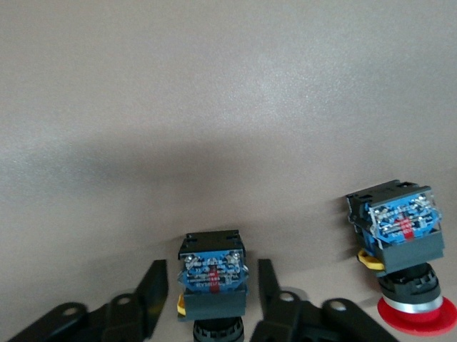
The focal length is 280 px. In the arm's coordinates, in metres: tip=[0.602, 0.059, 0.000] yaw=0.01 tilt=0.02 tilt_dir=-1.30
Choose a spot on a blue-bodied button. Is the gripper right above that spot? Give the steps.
Blue-bodied button: at (212, 285)
Where the gripper would land: (212, 272)
Offset right in the picture ≈ 0.002 m
Offset up in the picture ≈ 0.004 m
Picture right, in the arm's axes = (cos(yaw), sin(yaw)) = (cos(0.01), sin(0.01)) = (1.000, 0.010)
Picture up, in the arm's axes = (-sin(yaw), cos(yaw)) = (-0.010, 1.000)
Move = offset right × picture right + offset up × picture up = 0.002 × (1.000, 0.010) + 0.004 × (-0.010, 1.000) = (0.002, 0.004) m
New position = tip + move = (0.602, 0.059) + (0.002, 0.004) = (0.604, 0.063) m
Length of the move = √(0.002² + 0.004²) = 0.004 m
Lined up (within 0.02 m)? 0.004 < 0.02, so yes
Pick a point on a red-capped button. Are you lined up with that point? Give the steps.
Red-capped button: at (404, 241)
Where the gripper would land: (212, 272)
Offset right in the picture ≈ 0.098 m
Offset up in the picture ≈ 0.027 m
Picture right, in the arm's axes = (cos(yaw), sin(yaw)) = (cos(0.01), sin(0.01)) = (1.000, 0.010)
Picture up, in the arm's axes = (-sin(yaw), cos(yaw)) = (-0.010, 1.000)
Move = offset right × picture right + offset up × picture up = 0.098 × (1.000, 0.010) + 0.027 × (-0.010, 1.000) = (0.098, 0.028) m
New position = tip + move = (0.602, 0.059) + (0.098, 0.028) = (0.700, 0.087) m
Length of the move = √(0.098² + 0.028²) = 0.102 m
Lined up (within 0.02 m)? 0.102 ≥ 0.02, so no
